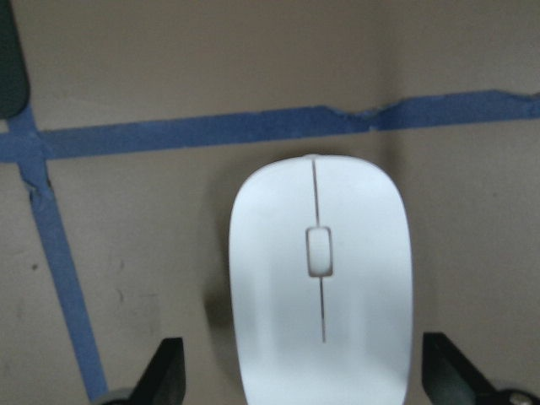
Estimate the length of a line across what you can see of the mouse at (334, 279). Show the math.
Real size ≈ 5.7 cm
Edge pixels: (229, 279), (412, 279)
Size in pixels = 412 − 229 = 183 px
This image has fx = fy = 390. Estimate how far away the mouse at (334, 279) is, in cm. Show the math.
Depth = focal length × real size / size in pixels = 390 × 5.7 / 183 = 12.1 cm
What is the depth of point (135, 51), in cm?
12.2
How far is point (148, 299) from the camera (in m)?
0.151
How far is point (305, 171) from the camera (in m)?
0.116
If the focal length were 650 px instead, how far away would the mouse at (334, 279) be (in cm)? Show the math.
Depth = focal length × real size / size in pixels = 650 × 5.7 / 183 = 20.2 cm
